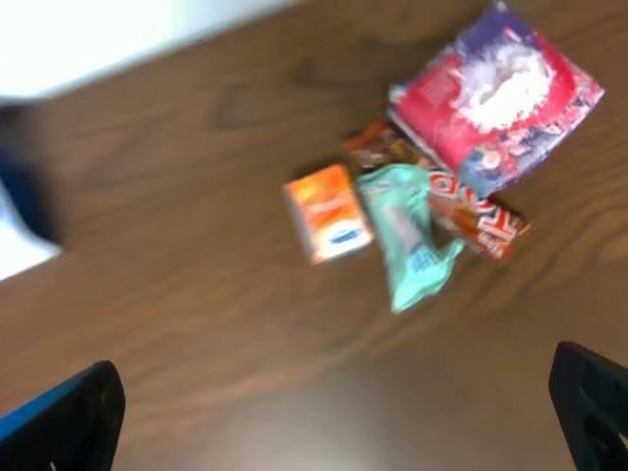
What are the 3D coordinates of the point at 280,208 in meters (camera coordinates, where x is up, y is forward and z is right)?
(0.025, 0.402, -0.031)

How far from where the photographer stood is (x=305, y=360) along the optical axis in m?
0.379

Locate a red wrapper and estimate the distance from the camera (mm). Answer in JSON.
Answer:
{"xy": [484, 215], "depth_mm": 353}

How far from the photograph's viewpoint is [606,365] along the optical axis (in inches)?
3.06

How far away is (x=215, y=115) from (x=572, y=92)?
320mm

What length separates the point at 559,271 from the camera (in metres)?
0.371

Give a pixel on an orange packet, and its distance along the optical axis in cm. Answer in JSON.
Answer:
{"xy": [329, 213], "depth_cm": 36.8}

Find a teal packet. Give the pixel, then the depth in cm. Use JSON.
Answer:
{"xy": [407, 236], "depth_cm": 34.7}

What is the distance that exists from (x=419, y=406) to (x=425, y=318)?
0.075 meters

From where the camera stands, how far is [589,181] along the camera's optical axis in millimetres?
380

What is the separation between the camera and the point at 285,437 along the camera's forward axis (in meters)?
0.370

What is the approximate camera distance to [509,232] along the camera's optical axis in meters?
0.354

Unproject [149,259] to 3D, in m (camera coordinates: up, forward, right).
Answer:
(-0.023, 0.405, -0.155)

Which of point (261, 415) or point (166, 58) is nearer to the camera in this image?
point (261, 415)

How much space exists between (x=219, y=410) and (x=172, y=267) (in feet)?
0.448

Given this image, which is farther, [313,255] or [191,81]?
[191,81]

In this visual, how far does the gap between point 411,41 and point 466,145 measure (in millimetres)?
145

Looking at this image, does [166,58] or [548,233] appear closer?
[548,233]

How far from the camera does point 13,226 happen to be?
356mm

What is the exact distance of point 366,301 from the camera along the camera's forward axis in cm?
38.2
